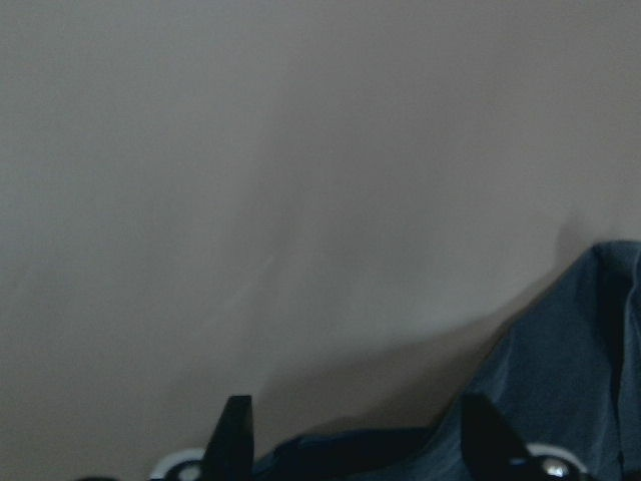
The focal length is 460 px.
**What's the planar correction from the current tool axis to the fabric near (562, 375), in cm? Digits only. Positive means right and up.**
11.9, -2.5

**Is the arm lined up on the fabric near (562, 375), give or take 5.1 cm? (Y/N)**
N.

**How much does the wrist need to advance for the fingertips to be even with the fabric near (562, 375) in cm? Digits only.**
9.1

